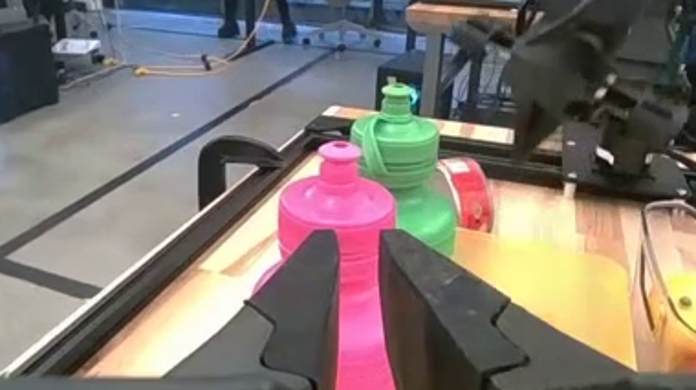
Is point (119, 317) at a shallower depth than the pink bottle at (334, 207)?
no
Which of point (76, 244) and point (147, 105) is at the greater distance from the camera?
point (147, 105)
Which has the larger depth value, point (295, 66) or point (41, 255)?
point (295, 66)
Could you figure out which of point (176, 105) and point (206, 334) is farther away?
point (176, 105)
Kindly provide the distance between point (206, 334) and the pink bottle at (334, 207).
roughly 0.8 ft
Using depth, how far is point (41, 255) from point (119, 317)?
roughly 6.2 ft
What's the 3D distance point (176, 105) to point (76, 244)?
roughly 5.5 ft
